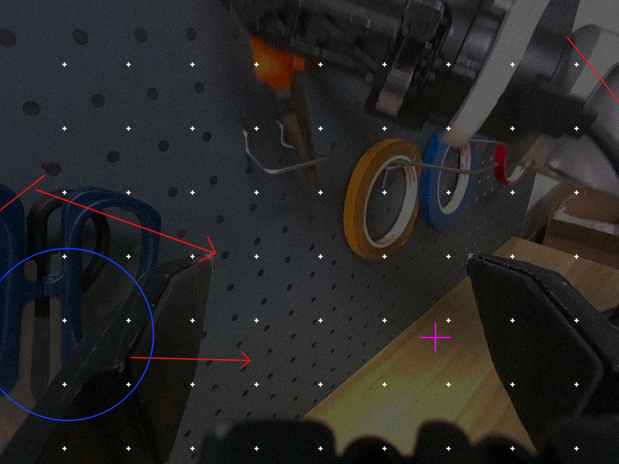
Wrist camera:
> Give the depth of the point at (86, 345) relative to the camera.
6.5 centimeters
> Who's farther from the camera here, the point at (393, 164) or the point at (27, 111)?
The point at (393, 164)
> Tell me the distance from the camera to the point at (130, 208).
14.7 centimeters
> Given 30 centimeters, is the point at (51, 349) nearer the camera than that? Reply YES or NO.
YES
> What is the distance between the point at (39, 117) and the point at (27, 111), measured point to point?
0.4 centimeters
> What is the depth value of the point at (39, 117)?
14.9 centimeters
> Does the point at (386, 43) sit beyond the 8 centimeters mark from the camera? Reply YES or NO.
YES
